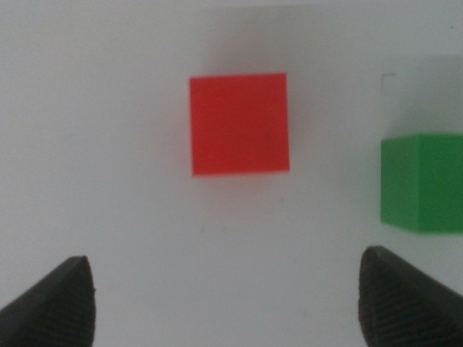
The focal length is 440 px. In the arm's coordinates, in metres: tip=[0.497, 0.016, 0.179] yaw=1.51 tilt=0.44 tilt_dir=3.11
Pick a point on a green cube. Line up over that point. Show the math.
Green cube: pixel (448, 181)
Going straight down, the gripper lands at: (230, 233)
Gap right in the picture: about 0.110 m
Gap up in the picture: about 0.026 m
Picture right, in the arm's axes = (cos(yaw), sin(yaw)) = (cos(1.51), sin(1.51)) = (0.061, 0.998)
Picture up, in the arm's axes = (-sin(yaw), cos(yaw)) = (-0.998, 0.061)
Move = gap right * picture right + gap up * picture up = 0.110 * (0.061, 0.998) + 0.026 * (-0.998, 0.061) = (-0.019, 0.111) m
New position = tip + move = (0.497, 0.016) + (-0.019, 0.111) = (0.478, 0.127) m
Length of the move = sqrt((-0.019)^2 + 0.111^2) = 0.113 m
Already lined up (within 0.02 m)? 0.113 >= 0.02, so no
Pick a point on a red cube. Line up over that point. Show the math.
Red cube: pixel (240, 123)
Going straight down, the gripper lands at: (230, 233)
Gap right in the picture: about 0.007 m
Gap up in the picture: about 0.060 m
Picture right, in the arm's axes = (cos(yaw), sin(yaw)) = (cos(1.51), sin(1.51)) = (0.061, 0.998)
Picture up, in the arm's axes = (-sin(yaw), cos(yaw)) = (-0.998, 0.061)
Move = gap right * picture right + gap up * picture up = 0.007 * (0.061, 0.998) + 0.060 * (-0.998, 0.061) = (-0.059, 0.011) m
New position = tip + move = (0.497, 0.016) + (-0.059, 0.011) = (0.438, 0.027) m
Length of the move = sqrt((-0.059)^2 + 0.011^2) = 0.060 m
Already lined up (within 0.02 m)? 0.060 >= 0.02, so no
